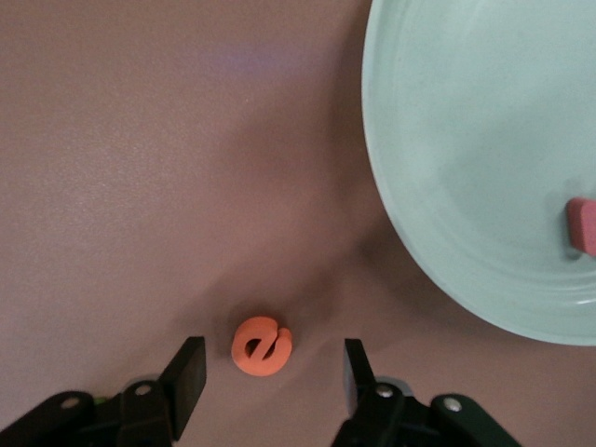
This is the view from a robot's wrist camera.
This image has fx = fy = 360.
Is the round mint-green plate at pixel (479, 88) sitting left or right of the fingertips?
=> right
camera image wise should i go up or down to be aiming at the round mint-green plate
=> up
